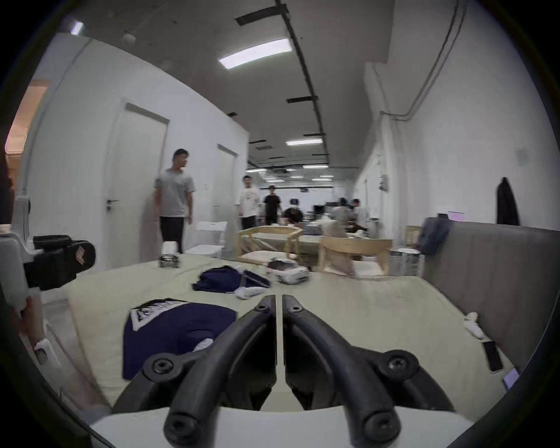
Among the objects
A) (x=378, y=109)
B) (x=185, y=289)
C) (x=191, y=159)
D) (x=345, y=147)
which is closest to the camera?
(x=185, y=289)

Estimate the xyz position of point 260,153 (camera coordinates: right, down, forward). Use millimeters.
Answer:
(-1128, -3998, 8703)

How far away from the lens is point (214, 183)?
3.121m

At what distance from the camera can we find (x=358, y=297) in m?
0.684

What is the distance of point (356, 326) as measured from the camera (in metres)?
0.464

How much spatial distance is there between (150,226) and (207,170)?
1.508m

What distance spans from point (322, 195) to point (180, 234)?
21.076ft

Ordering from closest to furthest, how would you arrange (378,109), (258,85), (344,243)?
1. (344,243)
2. (378,109)
3. (258,85)

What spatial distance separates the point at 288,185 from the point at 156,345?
7.948 m

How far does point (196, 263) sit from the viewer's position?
3.682 ft

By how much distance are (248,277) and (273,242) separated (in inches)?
57.55

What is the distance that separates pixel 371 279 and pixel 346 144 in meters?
8.080

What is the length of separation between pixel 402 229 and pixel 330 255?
2931 millimetres

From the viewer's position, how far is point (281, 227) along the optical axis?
1816 millimetres

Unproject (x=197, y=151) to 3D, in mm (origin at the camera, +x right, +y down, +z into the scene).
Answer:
(-1449, -1283, 2513)

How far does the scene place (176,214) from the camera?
181.2 centimetres

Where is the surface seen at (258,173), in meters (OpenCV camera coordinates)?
(-1.157, -2.709, 8.448)

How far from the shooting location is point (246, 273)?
2.726 feet

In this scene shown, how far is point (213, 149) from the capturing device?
288.4 centimetres

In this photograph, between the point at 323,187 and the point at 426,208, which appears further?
the point at 323,187

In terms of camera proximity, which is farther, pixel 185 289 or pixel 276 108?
pixel 276 108

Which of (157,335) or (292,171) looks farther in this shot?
(292,171)

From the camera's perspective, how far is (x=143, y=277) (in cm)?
73.5
